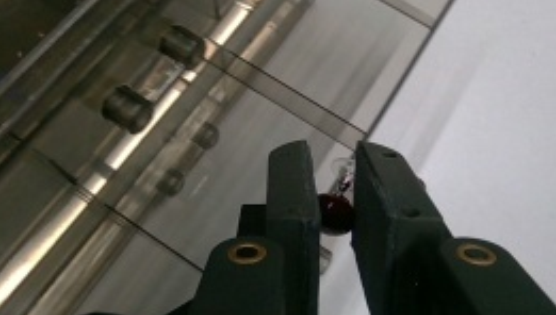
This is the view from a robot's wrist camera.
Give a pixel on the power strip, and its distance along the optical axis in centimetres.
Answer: not in this picture
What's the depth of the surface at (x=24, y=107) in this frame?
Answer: 11.2cm
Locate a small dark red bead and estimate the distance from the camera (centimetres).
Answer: (x=333, y=211), 9.8cm
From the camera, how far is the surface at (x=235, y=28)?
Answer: 18.1cm
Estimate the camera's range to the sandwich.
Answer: no sandwich visible
